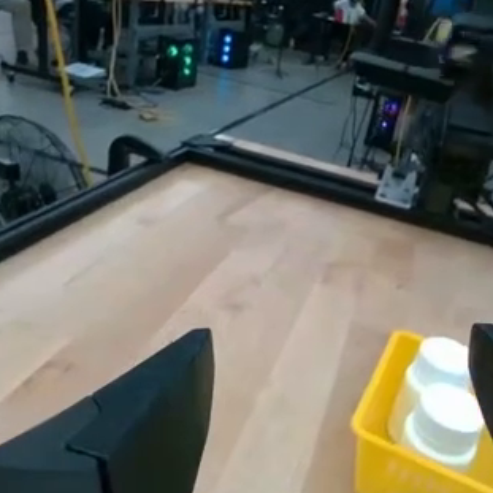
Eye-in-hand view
Question: Determine the physical width of the bottle near 443,424. In millimeters, please. Digits only.
Answer: 35

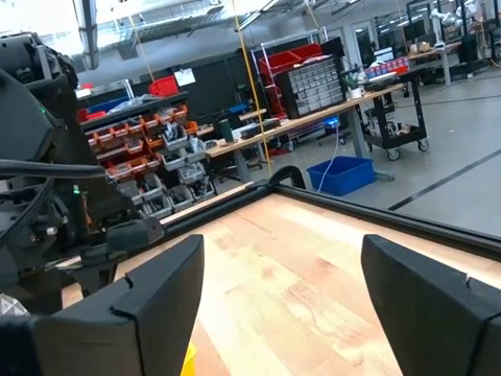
Question: Determine the physical width of the basket near 350,175. In millimeters, please. Digits only.
Answer: 534

